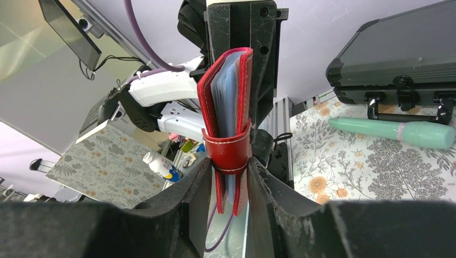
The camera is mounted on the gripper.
Question: Report fingertip-to-mint-green pen-like stick range. Give it in cm.
Answer: approximately 39.5 centimetres

Question: how far are the fingertips from the small red leather-like folding wallet? Give it in cm.
Answer: approximately 1.9 centimetres

